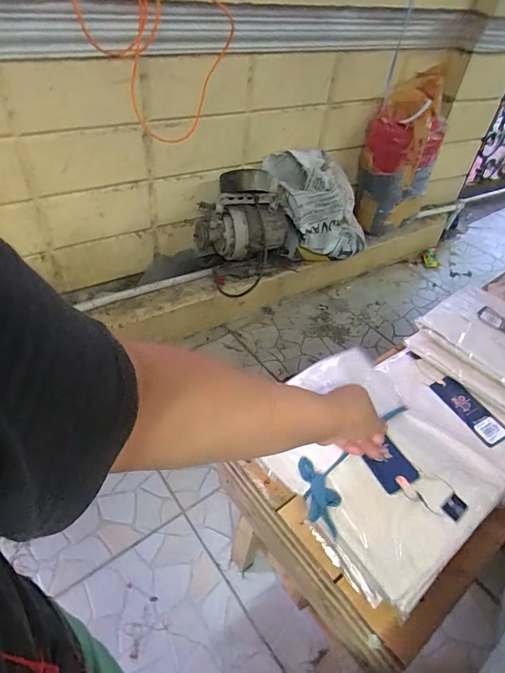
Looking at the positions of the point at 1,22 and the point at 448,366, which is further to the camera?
the point at 1,22

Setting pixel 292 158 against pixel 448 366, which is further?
pixel 292 158

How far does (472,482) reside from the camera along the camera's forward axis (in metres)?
0.465

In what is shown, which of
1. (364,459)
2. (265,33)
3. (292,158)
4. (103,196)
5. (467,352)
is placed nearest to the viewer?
(364,459)

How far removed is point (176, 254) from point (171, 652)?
3.405 ft

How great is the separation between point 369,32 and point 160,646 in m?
1.544

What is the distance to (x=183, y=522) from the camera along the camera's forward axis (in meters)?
0.933

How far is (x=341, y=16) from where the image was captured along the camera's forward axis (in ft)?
3.365

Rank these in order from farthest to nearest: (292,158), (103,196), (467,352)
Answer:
(292,158), (103,196), (467,352)

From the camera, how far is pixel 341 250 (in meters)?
1.416

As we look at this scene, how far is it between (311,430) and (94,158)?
0.987 metres

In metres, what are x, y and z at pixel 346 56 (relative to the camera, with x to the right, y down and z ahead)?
(0.270, -0.801, 1.184)

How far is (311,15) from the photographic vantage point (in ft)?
3.225

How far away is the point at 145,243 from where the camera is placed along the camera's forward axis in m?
1.288

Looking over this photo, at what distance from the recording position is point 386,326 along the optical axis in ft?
4.809

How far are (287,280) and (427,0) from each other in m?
0.844

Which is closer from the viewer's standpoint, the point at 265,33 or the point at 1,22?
the point at 1,22

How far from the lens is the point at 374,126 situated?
1362mm

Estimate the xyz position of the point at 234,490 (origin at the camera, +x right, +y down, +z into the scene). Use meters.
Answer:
(-0.024, 0.209, 0.559)

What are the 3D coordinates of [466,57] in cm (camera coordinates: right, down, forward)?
(68.8, -89.8, 133.2)

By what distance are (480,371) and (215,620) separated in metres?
0.681

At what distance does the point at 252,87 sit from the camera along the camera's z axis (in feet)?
3.640

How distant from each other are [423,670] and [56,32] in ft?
4.558
